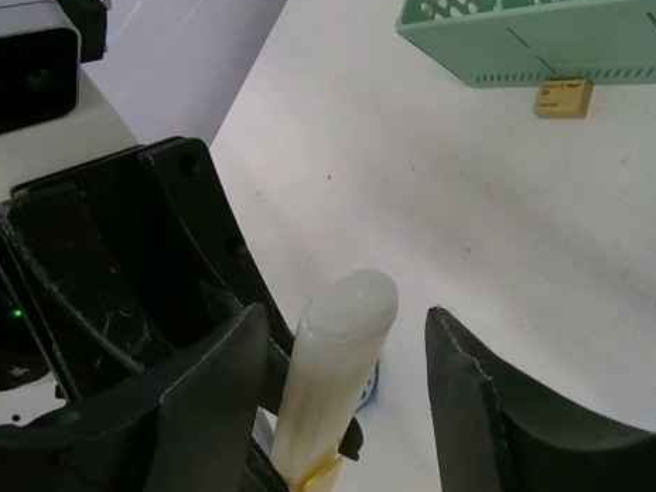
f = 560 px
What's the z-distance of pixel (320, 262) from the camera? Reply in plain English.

Maybe 512 mm.

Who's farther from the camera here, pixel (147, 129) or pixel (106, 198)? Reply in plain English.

I think pixel (147, 129).

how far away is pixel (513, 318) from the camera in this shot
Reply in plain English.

The depth is 348 mm.

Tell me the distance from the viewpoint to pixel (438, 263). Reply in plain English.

Depth: 405 mm.

